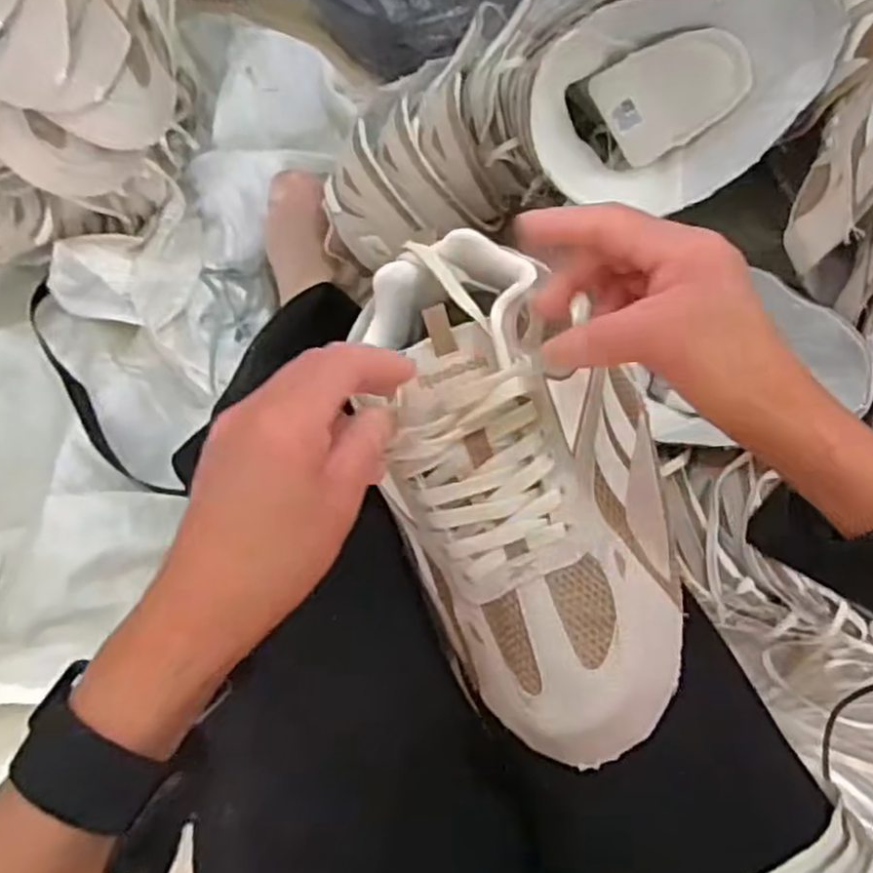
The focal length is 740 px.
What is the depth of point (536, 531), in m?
0.318
